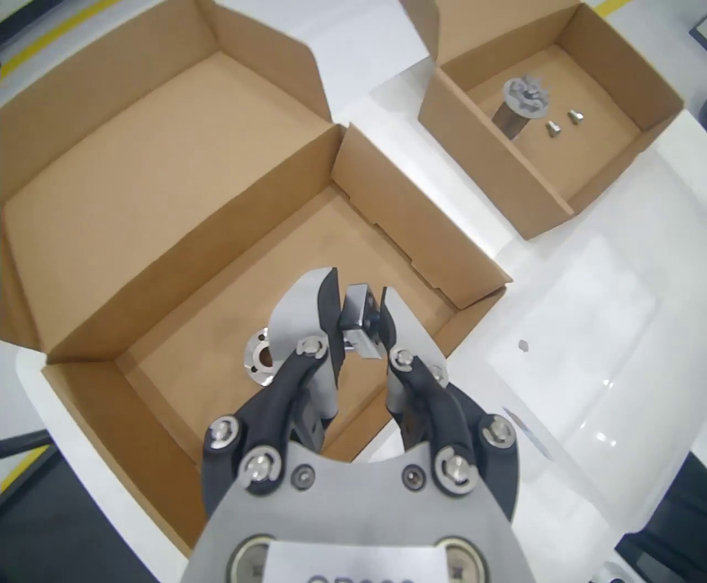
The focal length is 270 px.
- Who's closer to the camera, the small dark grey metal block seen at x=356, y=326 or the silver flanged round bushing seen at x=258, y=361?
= small dark grey metal block
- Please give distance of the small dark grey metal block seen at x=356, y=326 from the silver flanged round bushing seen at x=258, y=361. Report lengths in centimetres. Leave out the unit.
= 16.9
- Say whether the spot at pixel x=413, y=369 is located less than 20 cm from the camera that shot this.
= yes
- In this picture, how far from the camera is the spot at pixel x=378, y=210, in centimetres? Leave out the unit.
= 27.7
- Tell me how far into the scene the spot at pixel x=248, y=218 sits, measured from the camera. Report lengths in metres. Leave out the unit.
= 0.248
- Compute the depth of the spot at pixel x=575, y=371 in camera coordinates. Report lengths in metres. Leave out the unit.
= 0.287
